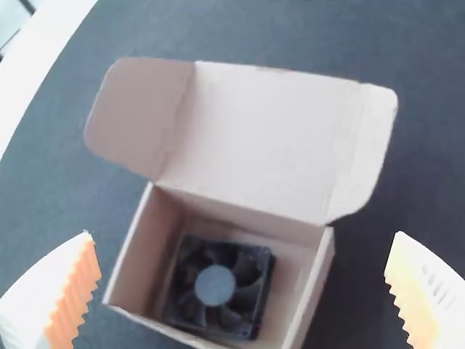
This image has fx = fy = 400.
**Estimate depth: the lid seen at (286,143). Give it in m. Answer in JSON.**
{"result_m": 0.332}

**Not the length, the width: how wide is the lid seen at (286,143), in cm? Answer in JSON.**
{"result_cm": 12.6}

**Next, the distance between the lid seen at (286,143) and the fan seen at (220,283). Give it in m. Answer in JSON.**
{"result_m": 0.146}

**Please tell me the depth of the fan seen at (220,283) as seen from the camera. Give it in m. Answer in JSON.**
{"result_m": 0.372}

